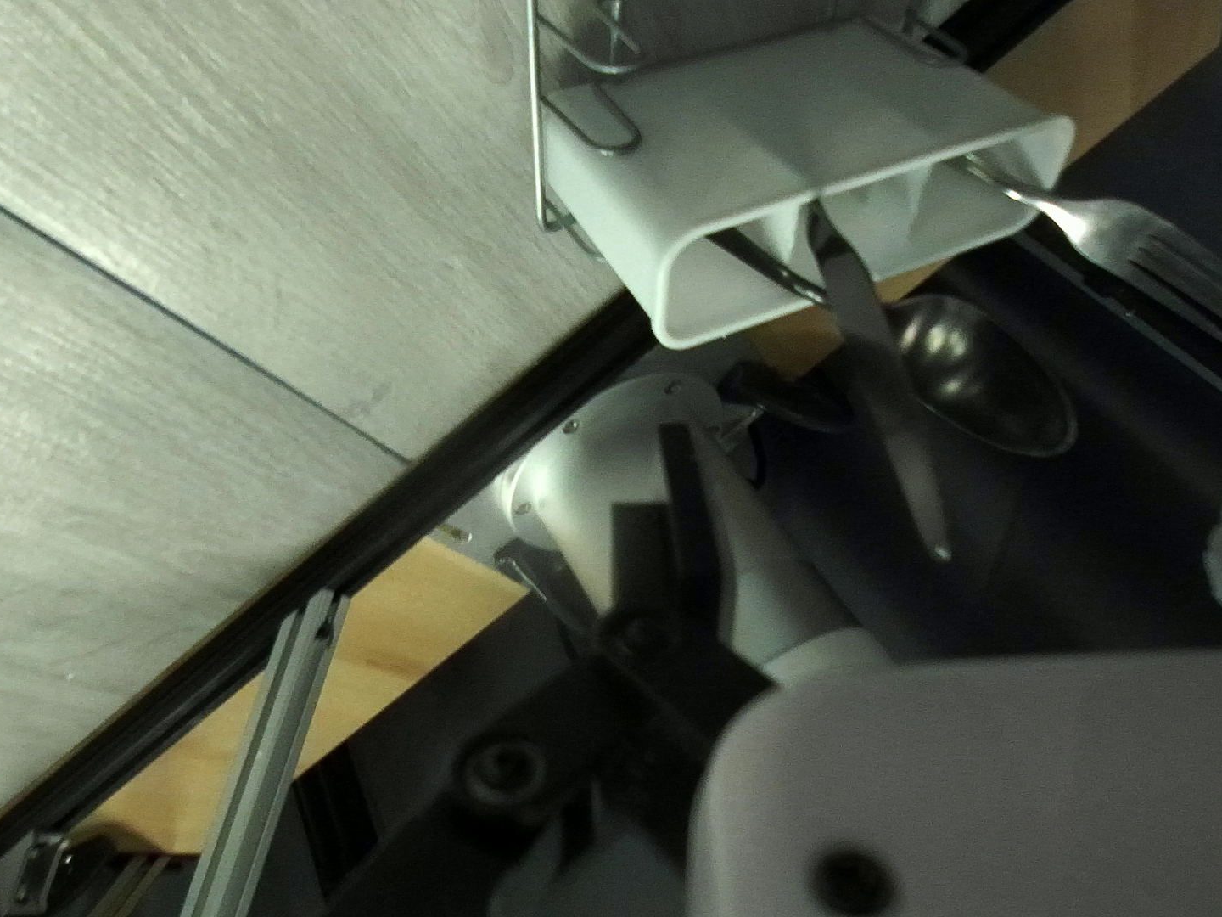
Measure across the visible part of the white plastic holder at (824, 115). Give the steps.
Actual size ≈ 14.4 cm
Edge pixels: (585, 232), (1006, 91)
Size in pixels = √((1006 - 585)² + (232 - 91)²) = 444 px
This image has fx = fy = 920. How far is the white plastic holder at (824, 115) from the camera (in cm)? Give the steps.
Distance = focal length · actual size / size in pixels = 920 · 14.4 / 444 = 29.8 cm
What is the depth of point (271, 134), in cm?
28.1
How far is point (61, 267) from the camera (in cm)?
27.9
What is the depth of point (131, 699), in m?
0.441
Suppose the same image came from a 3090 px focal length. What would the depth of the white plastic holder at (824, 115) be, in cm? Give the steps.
Distance = focal length · actual size / size in pixels = 3090 · 14.4 / 444 = 100.2 cm
